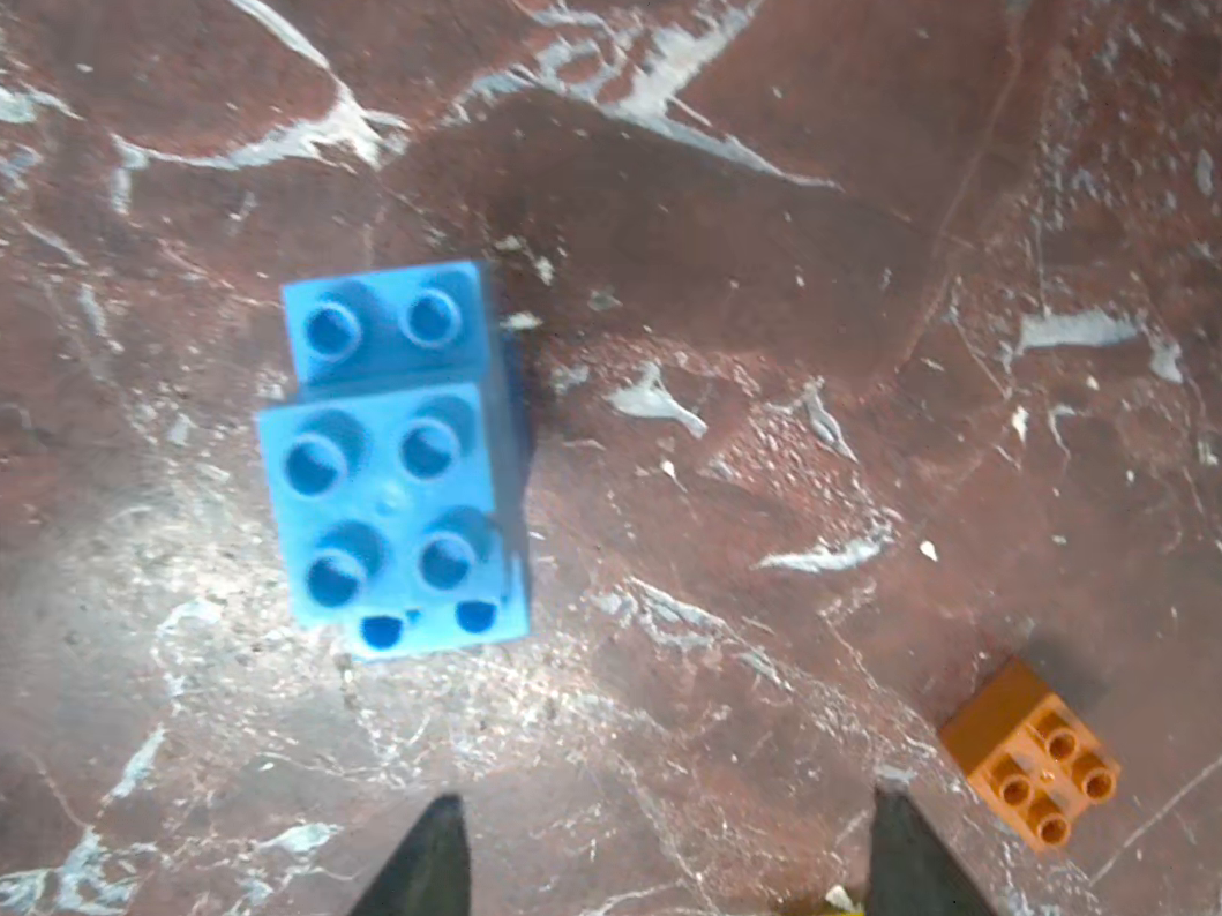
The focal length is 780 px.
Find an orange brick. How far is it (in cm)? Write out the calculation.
Location: (1042, 770)
Edges: (986, 801), (1075, 715)
Span in pixels = sqrt((1075 - 986)**2 + (801 - 715)**2) = 124 px
Real span ~ 3.1 cm
Depth = focal length * real span / span in pixels = 780 * 3.1 / 124 = 19.5 cm
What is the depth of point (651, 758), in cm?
21.3
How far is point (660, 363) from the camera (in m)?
0.20
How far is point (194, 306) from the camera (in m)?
0.18
